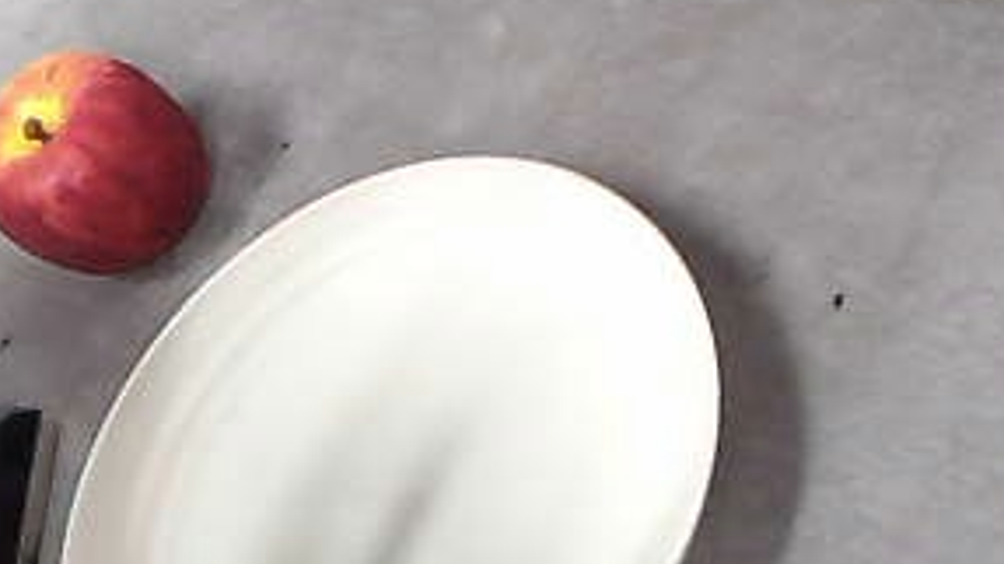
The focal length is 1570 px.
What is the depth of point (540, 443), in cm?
44.6
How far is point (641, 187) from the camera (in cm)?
48.3
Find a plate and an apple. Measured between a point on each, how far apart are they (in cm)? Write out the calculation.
Plate: pixel (393, 488), depth ≈ 46.0 cm
Apple: pixel (89, 169), depth ≈ 50.8 cm
Difference across the image ≈ 13.8 cm
Depth difference = 50.8 − 46.0 = 4.8 cm
Total distance = √(difference across the image² + depth difference²) = √(13.8² + 4.8²) = 14.6 cm
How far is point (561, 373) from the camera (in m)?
0.454
